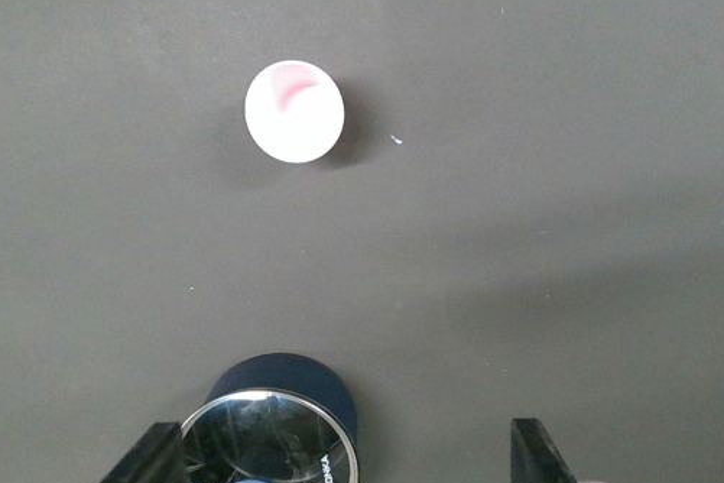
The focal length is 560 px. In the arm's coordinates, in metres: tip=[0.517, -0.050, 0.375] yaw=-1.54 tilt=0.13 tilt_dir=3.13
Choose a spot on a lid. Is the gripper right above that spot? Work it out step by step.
Lid: at (272, 463)
Going straight down, the gripper lands at: (375, 224)
Error right in the picture ≈ -0.101 m
Error up in the picture ≈ -0.212 m
Picture right, in the arm's axes = (cos(yaw), sin(yaw)) = (cos(-1.54), sin(-1.54)) = (0.031, -1.000)
Picture up, in the arm's axes = (-sin(yaw), cos(yaw)) = (1.000, 0.031)
Move = error right × picture right + error up × picture up = -0.101 × (0.031, -1.000) + (-0.212) × (1.000, 0.031) = (-0.215, 0.094) m
New position = tip + move = (0.517, -0.050) + (-0.215, 0.094) = (0.302, 0.044) m
Distance to move = √((-0.215)² + 0.094²) = 0.235 m
Lined up (within 0.02 m)? 0.235 ≥ 0.02, so no
